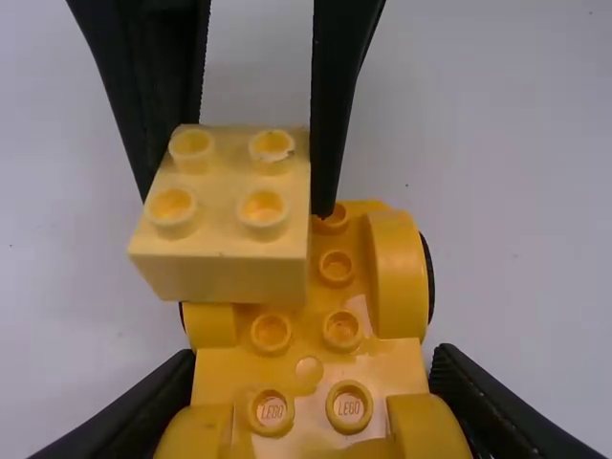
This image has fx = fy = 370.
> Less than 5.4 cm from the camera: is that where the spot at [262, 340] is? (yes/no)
No
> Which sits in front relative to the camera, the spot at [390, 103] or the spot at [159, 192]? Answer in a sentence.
Pretty sure it's the spot at [159, 192].
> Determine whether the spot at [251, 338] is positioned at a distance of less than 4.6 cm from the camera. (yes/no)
No
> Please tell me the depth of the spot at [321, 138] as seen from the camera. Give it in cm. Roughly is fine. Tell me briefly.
About 8 cm.
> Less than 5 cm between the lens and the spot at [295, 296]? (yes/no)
No
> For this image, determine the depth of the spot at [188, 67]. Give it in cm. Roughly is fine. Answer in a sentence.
I'd say 9 cm.
